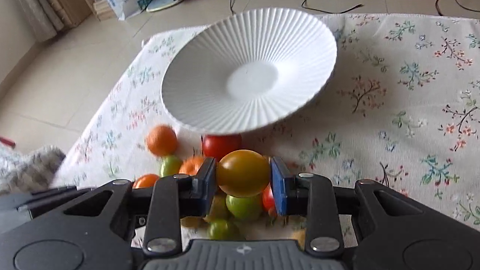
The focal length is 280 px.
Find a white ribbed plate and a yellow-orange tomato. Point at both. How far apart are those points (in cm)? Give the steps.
White ribbed plate: pixel (254, 67), depth: about 34.5 cm
Yellow-orange tomato: pixel (244, 172), depth: about 12.8 cm
Difference in the image plane: about 7.5 cm
Depth difference = 34.5 - 12.8 = 21.7 cm
Distance = sqrt(difference in the image plane^2 + depth difference^2) = sqrt(7.5^2 + 21.7^2) = 23.0 cm
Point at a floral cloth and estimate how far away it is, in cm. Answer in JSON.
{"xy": [429, 108], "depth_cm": 23.6}
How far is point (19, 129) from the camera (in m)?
1.120
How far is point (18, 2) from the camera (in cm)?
155.6
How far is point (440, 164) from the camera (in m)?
0.195
